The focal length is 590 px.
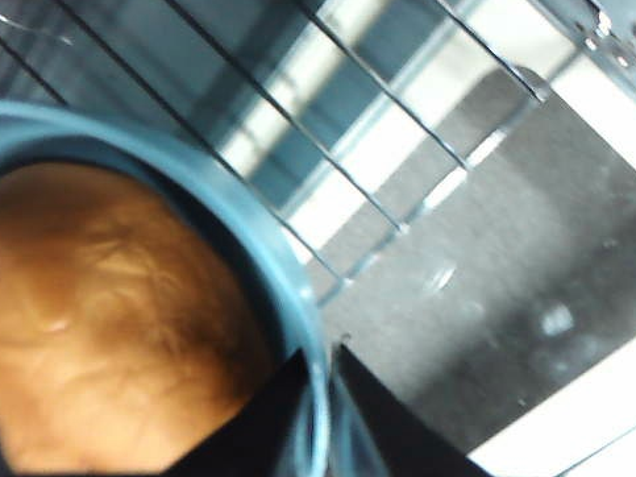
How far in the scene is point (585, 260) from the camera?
0.740 ft

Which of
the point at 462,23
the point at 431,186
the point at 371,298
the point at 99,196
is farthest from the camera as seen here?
the point at 371,298

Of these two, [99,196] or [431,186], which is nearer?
[99,196]

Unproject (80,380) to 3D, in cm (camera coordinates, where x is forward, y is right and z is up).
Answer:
(12.0, -4.7, -2.8)

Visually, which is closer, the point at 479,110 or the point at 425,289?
the point at 479,110

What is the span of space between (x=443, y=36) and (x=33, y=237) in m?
0.151

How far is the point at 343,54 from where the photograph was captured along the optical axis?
0.736 ft

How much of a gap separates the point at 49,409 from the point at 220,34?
164 millimetres

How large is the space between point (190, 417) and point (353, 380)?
1.43 inches

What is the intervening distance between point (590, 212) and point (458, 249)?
5.0 centimetres

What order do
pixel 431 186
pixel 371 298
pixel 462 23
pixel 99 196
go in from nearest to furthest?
pixel 99 196 → pixel 462 23 → pixel 431 186 → pixel 371 298

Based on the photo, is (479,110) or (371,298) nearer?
(479,110)

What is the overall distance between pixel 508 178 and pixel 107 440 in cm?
17.0

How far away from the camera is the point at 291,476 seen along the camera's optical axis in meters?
0.095

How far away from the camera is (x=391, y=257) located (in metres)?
0.250

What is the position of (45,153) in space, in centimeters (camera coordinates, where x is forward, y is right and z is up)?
(14.2, -6.4, 2.0)

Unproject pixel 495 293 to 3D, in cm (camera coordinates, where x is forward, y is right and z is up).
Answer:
(23.9, 7.2, -2.2)

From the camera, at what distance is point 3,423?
0.125 metres

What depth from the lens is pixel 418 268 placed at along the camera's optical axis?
0.812 ft

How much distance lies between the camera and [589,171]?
21.8 centimetres

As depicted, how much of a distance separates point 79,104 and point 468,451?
0.755 feet

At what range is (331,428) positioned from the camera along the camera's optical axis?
0.389ft

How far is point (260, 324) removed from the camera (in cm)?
14.1
